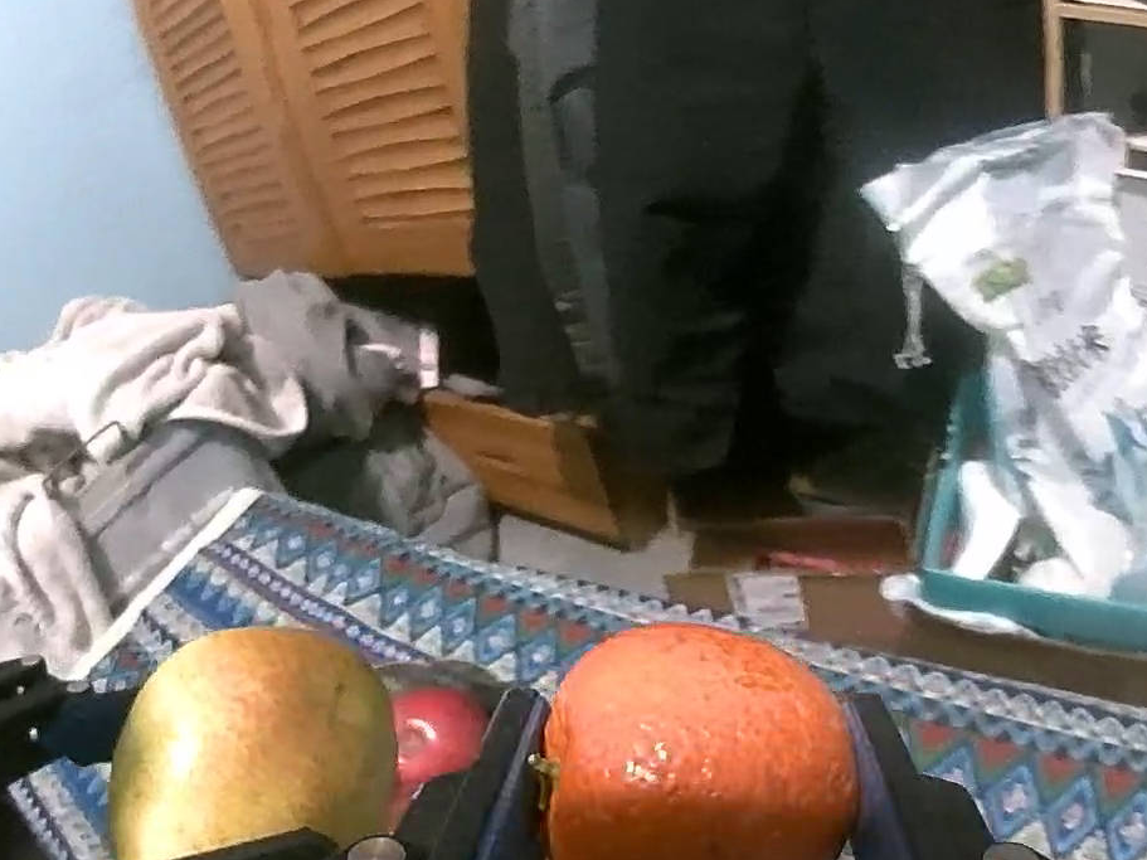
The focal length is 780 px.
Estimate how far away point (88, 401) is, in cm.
58.8
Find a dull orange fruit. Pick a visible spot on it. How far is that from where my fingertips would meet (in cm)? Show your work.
Where the fingertips would meet: at (695, 733), depth ≈ 12.9 cm
Dull orange fruit: at (704, 792), depth ≈ 8.9 cm
Forward = object depth − fingertip depth = 8.9 − 12.9 = -4.0 cm
Right of the fingertips ≈ 0.1 cm
Down from the fingertips ≈ -0.4 cm
Straight-line distance = √(forward² + right² + down²) = √((-4.0)² + 0.1² + (-0.4)²) = 4.0 cm
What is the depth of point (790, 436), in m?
0.77
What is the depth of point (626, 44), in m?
0.50
